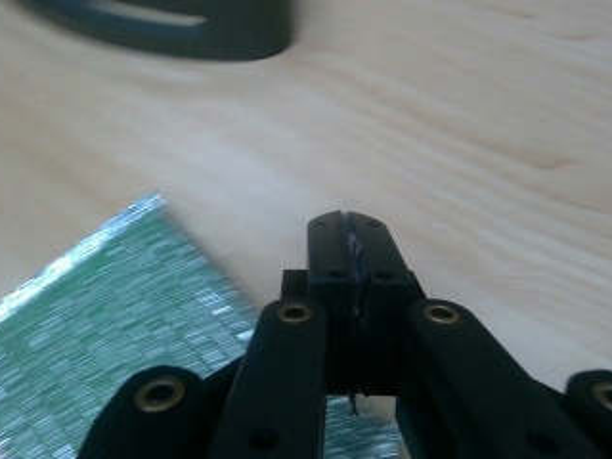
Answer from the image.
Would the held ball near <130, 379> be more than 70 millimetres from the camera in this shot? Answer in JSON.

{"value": null}

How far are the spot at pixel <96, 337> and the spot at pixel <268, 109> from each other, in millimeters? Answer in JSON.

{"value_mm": 127}

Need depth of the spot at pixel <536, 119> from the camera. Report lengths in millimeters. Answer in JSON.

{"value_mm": 209}

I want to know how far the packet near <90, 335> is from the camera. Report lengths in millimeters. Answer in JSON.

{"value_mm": 151}

